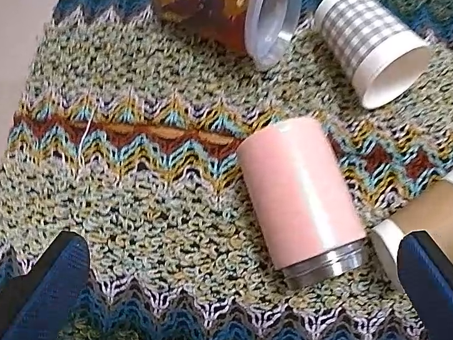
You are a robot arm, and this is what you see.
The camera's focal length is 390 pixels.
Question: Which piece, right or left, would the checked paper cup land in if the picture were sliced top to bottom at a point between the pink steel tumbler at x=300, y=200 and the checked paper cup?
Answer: Right

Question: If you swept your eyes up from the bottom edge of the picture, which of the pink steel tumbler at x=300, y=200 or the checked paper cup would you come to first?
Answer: The pink steel tumbler

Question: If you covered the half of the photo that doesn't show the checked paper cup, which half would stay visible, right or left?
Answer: Right

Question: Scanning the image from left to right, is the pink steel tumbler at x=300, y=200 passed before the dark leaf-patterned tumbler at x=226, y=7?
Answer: No

